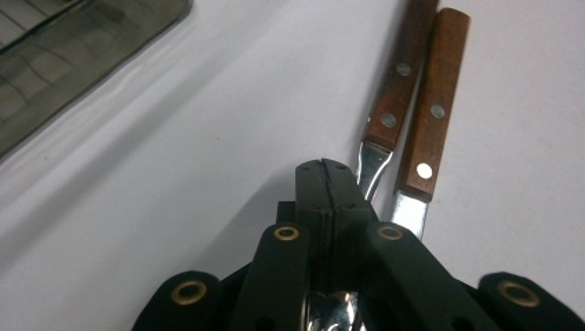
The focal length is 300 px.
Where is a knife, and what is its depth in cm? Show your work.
Position in the image: (422, 148)
Edge pixels: (413, 118), (448, 126)
Apparent span = sqrt((448 - 413)**2 + (126 - 118)**2) = 36 px
Physical span ~ 1.4 cm
Distance = focal length * physical span / apparent span = 300 * 1.4 / 36 = 11.7 cm
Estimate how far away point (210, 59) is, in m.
0.13
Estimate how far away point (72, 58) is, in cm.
10.3
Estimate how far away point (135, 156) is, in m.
0.11
